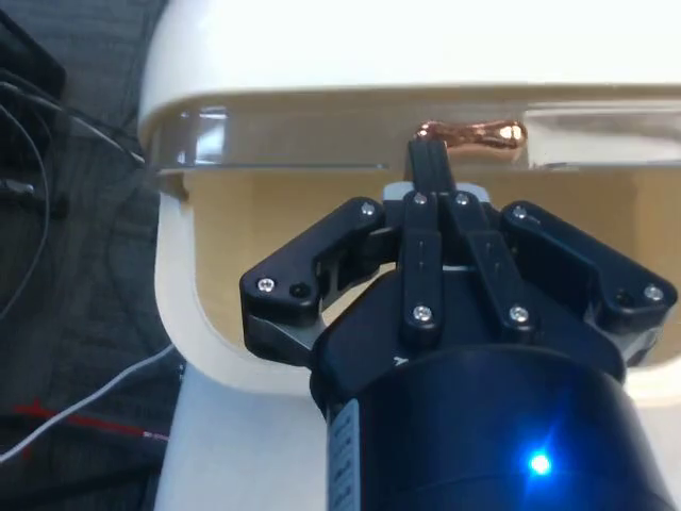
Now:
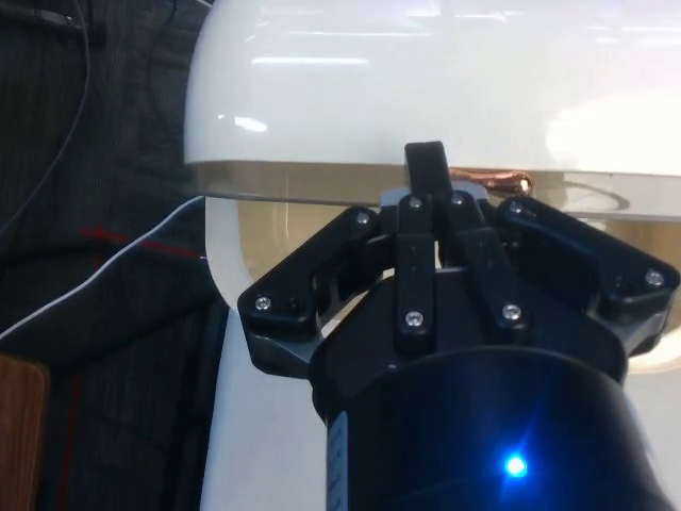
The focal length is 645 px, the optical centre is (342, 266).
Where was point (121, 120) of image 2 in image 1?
[74, 289]
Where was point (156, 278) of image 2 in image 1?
[92, 459]
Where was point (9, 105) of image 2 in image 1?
out of view
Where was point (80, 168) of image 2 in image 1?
[22, 339]
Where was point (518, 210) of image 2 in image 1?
moved
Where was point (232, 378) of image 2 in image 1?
[174, 495]
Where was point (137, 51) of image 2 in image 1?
[99, 223]
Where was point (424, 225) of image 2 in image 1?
moved
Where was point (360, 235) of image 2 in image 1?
moved
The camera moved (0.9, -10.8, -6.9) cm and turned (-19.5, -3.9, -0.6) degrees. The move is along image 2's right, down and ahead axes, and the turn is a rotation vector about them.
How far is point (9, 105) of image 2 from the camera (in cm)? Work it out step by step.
Match in image 1: out of view, so can't triangulate
Depth by eye ≈ 145.2 cm
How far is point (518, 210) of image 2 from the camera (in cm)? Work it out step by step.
Match in image 1: it moved, so can't triangulate
Depth by eye ≈ 18.4 cm
